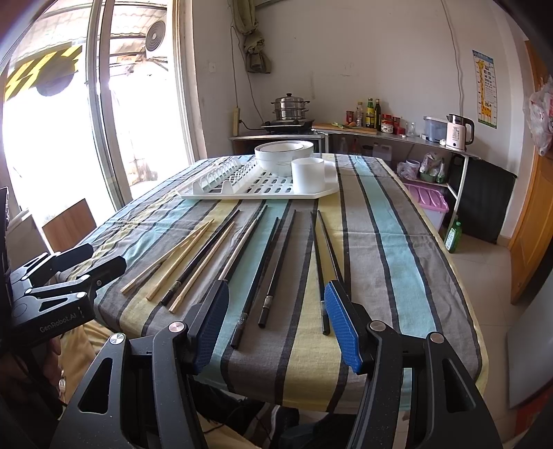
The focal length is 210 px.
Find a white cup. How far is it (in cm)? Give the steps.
Pixel: (308, 170)
Edge pixels: (292, 176), (324, 175)
Size in the image = sqrt((324 - 292)**2 + (176 - 175)**2) = 32 px
Real size ~ 6.5 cm
Depth = focal length * real size / size in the image = 210 * 6.5 / 32 = 42.7 cm
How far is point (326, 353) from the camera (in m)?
0.159
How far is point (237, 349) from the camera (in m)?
0.169
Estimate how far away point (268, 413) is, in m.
0.526
